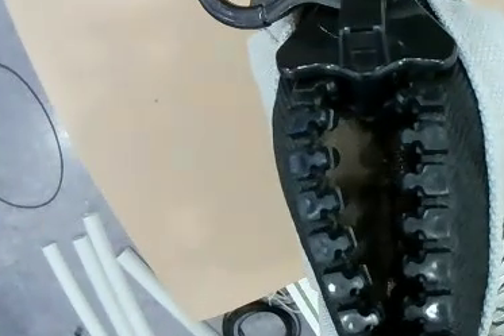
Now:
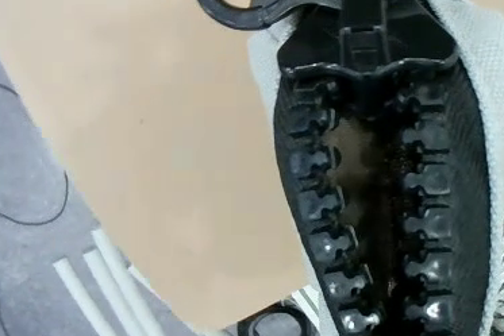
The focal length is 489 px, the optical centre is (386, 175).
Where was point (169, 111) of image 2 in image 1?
[182, 92]
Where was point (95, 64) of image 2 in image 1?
[112, 39]
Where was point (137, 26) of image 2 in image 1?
[157, 5]
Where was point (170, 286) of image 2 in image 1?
[169, 269]
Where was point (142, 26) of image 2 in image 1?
[162, 5]
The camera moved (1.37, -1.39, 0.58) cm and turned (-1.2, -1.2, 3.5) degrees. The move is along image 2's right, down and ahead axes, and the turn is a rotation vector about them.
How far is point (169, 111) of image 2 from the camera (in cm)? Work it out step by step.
Same point in image 1: (182, 92)
Lens distortion: too large to triangulate
Depth by eye ≈ 37.4 cm
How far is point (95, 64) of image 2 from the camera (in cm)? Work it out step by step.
Same point in image 1: (112, 39)
Lens distortion: too large to triangulate
Depth by eye ≈ 34.4 cm
